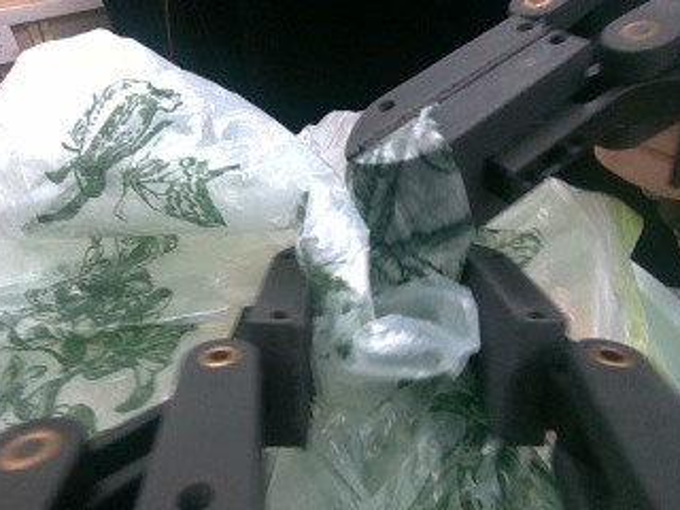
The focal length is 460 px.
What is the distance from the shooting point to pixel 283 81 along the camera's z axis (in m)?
1.373

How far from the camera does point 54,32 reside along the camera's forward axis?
4.404 feet

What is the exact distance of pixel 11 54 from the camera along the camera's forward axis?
1.257 metres

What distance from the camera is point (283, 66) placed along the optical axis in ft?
4.410

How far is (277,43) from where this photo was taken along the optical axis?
4.335 feet

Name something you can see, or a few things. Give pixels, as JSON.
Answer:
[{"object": "bag", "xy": [103, 245]}]
